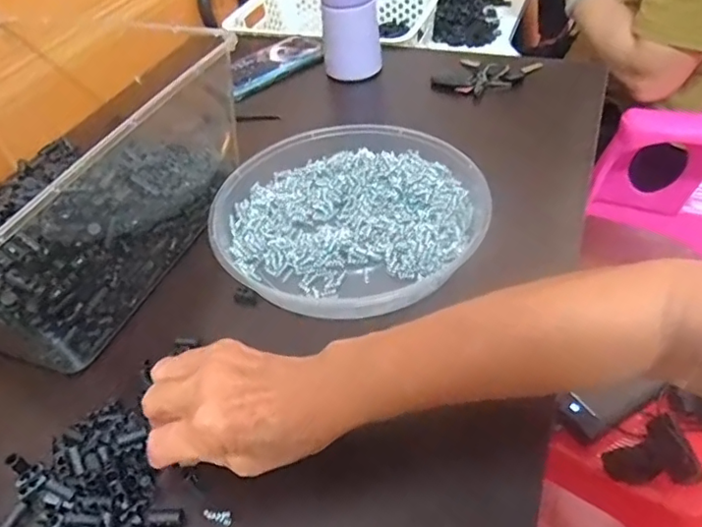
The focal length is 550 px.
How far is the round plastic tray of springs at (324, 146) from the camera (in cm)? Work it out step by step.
Endpoints: (208, 220), (490, 220)
Real span ≈ 25.1 cm
Span in the image = 490 − 208 = 282 px
Depth = focal length × real span ÷ span in the image = 550 × 25.1 ÷ 282 = 49.0 cm
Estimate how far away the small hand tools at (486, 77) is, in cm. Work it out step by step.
Endpoints: (431, 84), (543, 64)
Real span ≈ 13.8 cm
Span in the image = √((543 − 431)² + (84 − 64)²) = 114 px
Depth = focal length × real span ÷ span in the image = 550 × 13.8 ÷ 114 = 66.6 cm
